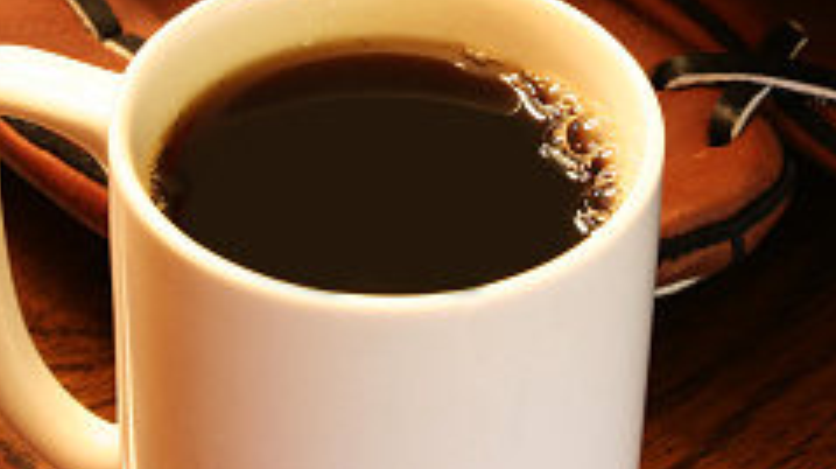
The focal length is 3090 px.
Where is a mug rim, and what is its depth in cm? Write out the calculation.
Position in the image: (386, 302)
Endpoints: (113, 141), (659, 155)
Apparent size = √((659 - 113)² + (155 - 141)²) = 546 px
Real size ≈ 7.1 cm
Depth = focal length × real size / apparent size = 3090 × 7.1 / 546 = 40.2 cm
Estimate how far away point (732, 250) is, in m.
0.519
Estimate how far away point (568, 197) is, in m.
0.414
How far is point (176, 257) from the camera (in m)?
0.394
